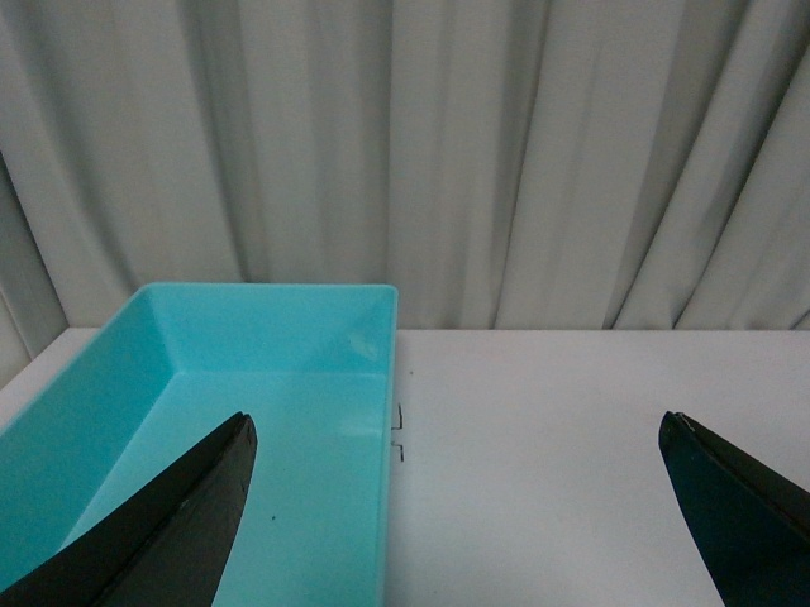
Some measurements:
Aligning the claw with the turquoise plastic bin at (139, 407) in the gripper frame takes 24.9 centimetres to the left and 23.5 centimetres down.
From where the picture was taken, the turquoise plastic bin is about 45.6 centimetres away.
